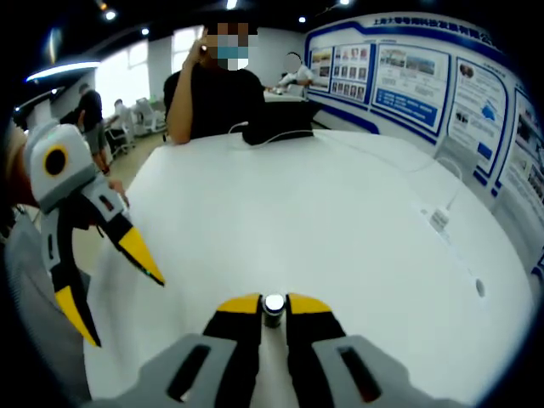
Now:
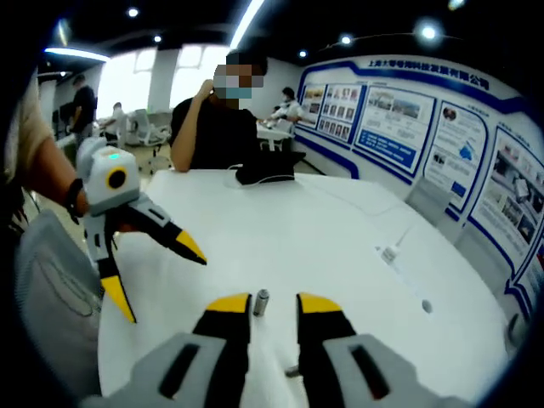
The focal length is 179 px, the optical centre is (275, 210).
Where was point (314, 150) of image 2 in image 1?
[329, 113]
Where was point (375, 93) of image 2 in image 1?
[385, 51]
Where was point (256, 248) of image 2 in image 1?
[269, 221]
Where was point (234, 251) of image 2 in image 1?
[238, 227]
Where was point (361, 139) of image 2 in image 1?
[378, 99]
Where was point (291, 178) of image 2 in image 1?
[309, 134]
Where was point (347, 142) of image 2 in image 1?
[363, 102]
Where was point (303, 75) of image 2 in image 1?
[306, 40]
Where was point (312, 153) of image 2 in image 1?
[328, 116]
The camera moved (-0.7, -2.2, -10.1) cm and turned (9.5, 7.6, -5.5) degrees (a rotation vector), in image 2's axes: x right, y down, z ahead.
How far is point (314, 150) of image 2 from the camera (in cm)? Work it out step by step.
Match in image 1: (329, 113)
Lens distortion: too large to triangulate
Estimated depth ≈ 362.5 cm
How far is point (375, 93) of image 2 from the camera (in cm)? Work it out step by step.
Match in image 1: (385, 51)
Lens distortion: too large to triangulate
Estimated depth ≈ 192.9 cm
